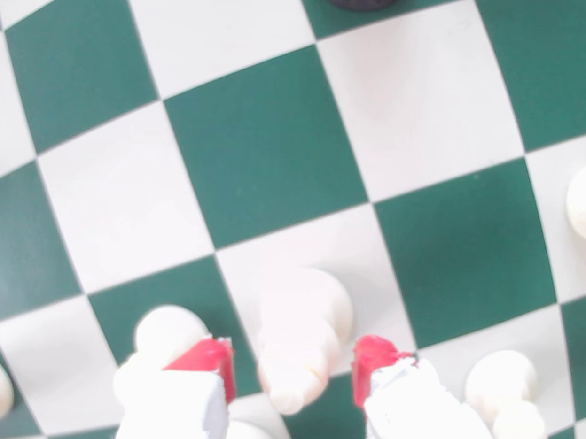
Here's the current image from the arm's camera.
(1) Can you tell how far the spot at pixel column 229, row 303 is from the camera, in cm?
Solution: About 13.2 cm
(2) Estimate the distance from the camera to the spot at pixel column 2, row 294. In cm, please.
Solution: About 13.9 cm
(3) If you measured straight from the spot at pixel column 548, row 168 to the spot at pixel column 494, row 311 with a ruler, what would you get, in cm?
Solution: About 3.6 cm
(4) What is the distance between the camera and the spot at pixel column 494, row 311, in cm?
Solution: About 12.6 cm
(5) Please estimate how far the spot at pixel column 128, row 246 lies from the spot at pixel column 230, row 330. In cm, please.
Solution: About 3.1 cm
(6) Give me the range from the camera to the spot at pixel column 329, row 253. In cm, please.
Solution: About 12.8 cm
